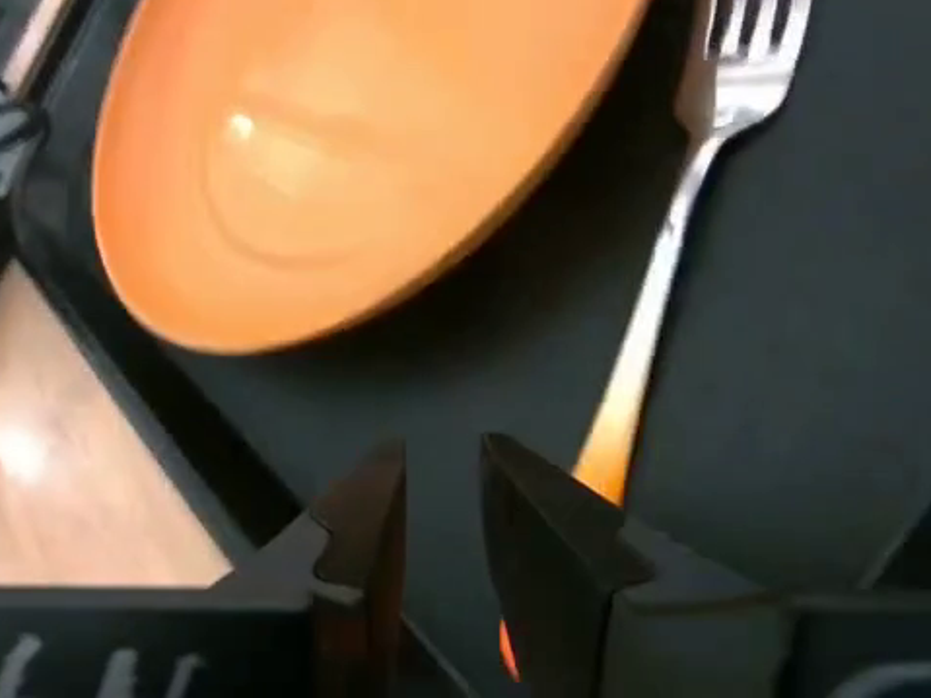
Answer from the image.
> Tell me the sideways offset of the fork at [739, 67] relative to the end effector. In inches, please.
That's 3.1 in right.
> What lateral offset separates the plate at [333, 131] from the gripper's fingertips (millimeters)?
From here, 27 mm left.
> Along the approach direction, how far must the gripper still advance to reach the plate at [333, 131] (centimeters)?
14.7 cm more.
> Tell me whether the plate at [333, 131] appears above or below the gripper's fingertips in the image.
In the image, the plate at [333, 131] is above the gripper's fingertips.
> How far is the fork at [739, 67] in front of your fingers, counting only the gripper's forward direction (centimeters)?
7.1 cm ahead.
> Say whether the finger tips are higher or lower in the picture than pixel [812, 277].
The finger tips are lower in the picture.
